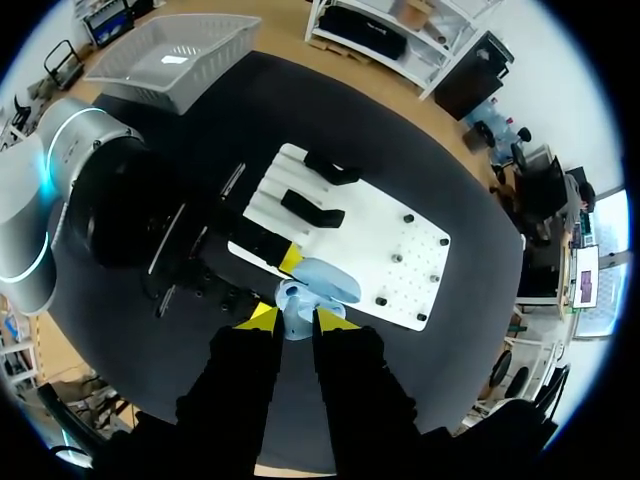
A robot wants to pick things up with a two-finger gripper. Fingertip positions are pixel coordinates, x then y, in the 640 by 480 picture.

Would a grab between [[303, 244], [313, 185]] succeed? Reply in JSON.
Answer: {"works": true}

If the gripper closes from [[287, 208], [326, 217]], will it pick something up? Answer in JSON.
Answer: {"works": false, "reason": "too_narrow"}

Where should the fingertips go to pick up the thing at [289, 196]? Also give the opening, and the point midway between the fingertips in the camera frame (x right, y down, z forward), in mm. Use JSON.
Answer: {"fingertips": [[301, 230], [315, 198]], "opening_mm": 43, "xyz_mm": [3, -23, 245]}

